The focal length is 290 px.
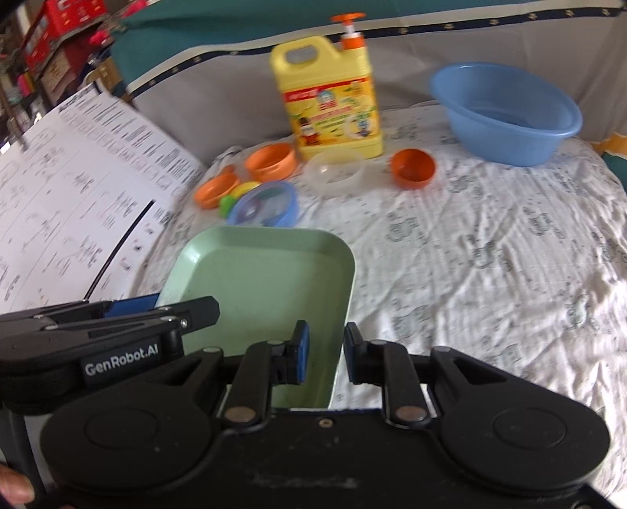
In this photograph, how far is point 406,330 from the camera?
0.271 m

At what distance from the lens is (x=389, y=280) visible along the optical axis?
31.4cm

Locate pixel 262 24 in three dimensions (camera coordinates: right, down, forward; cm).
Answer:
(-13.4, -50.0, 46.4)

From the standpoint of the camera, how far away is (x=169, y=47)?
494 mm

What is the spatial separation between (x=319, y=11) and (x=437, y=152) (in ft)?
1.205

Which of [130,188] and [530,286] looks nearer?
[530,286]

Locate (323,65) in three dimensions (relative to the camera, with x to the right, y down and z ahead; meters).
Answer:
(-0.003, -0.287, 0.365)

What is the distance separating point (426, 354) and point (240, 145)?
635mm

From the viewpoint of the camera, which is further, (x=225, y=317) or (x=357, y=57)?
(x=357, y=57)

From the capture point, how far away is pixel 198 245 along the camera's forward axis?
20.3 centimetres

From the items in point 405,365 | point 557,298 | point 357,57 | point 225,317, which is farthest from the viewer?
point 357,57

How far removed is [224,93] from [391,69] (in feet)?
1.232

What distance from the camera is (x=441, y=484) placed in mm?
36

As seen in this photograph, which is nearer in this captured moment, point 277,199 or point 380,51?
point 277,199

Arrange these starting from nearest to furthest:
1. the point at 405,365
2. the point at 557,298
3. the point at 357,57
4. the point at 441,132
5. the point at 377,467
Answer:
the point at 377,467
the point at 405,365
the point at 557,298
the point at 357,57
the point at 441,132

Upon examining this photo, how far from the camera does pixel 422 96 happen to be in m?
0.503

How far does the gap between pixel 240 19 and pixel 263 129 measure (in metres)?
0.280

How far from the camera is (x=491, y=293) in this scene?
268 mm

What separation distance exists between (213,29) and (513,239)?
710 mm

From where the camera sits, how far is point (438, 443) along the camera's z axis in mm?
46

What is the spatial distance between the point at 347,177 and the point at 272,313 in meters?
0.336

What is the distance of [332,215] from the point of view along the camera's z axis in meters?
0.402

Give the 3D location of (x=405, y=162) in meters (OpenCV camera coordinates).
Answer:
(0.120, -0.143, 0.407)
